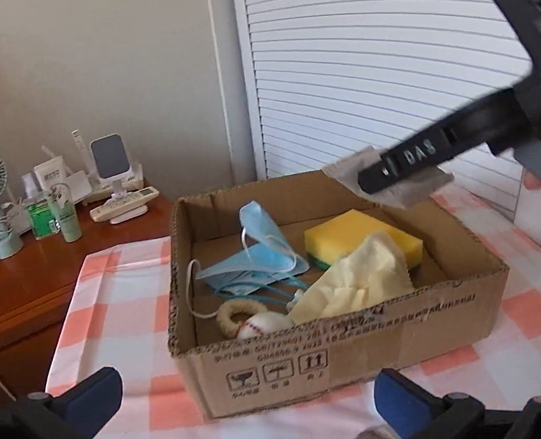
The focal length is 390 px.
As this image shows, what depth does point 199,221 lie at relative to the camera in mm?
447

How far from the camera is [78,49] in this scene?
762 millimetres

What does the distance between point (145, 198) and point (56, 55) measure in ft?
1.380

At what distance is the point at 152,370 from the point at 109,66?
76.2 cm

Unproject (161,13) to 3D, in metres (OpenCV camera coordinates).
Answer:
(-0.251, -0.511, 0.839)

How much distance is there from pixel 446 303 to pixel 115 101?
848 millimetres

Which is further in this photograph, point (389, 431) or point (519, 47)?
point (519, 47)

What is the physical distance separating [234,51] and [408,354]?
0.896 meters

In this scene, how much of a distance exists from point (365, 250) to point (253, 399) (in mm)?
145

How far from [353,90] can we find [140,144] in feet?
1.728

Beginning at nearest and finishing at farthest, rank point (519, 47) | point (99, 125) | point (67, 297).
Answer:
point (519, 47), point (67, 297), point (99, 125)

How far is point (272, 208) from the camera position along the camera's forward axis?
0.464m

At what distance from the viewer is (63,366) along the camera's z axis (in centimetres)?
31.1

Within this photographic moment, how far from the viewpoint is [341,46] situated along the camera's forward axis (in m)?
0.687

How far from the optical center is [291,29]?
2.570 feet

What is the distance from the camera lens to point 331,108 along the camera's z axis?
77.9cm

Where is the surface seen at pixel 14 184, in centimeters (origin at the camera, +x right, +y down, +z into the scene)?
(-58.5, -10.3, 77.0)

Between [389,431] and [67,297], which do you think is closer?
[389,431]

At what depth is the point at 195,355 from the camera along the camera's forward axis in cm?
21.9

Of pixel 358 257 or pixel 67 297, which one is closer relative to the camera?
pixel 358 257

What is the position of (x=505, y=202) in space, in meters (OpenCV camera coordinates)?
(0.350, -0.037, 0.512)

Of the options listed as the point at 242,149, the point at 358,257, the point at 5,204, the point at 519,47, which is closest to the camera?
the point at 358,257

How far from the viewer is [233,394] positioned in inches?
9.61
